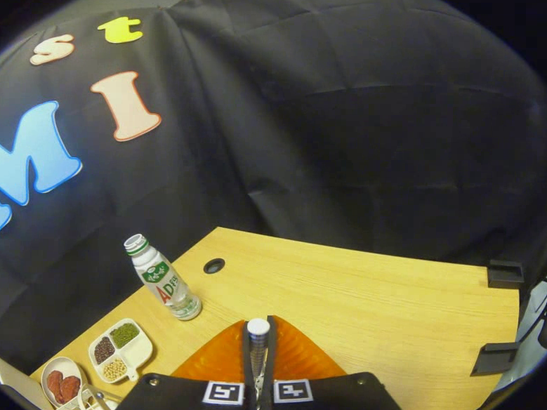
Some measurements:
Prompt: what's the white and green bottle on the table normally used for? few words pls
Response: holding a drink

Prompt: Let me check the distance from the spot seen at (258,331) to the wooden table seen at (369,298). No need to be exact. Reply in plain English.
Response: Straight line: 26 cm.

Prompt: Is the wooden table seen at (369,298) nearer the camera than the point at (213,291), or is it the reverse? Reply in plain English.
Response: I'd say the wooden table seen at (369,298).

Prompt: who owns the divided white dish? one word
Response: Unknown

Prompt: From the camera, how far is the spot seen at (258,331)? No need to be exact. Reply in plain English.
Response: The depth is 11 cm.

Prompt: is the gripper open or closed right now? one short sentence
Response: The gripper looks closed around a thin object with a white top.

